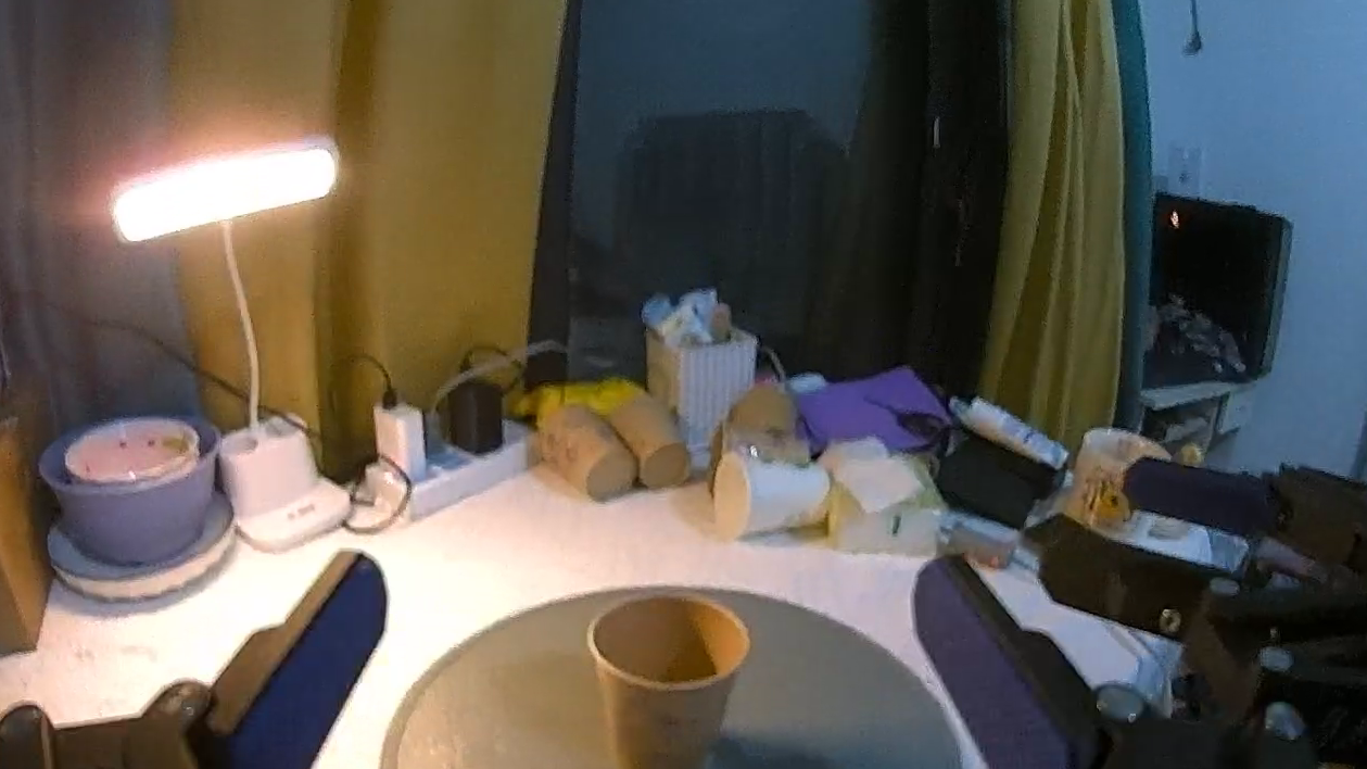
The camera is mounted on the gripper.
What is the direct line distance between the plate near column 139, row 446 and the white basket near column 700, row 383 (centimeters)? roughly 57.7 centimeters
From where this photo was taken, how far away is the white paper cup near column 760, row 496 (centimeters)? It's roughly 54.8 centimeters from the lens.
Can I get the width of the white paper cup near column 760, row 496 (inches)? 2.4 inches or so.
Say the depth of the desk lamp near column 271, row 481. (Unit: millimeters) Maybe 526 millimeters.
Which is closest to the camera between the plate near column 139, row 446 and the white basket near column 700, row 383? It looks like the plate is nearer.
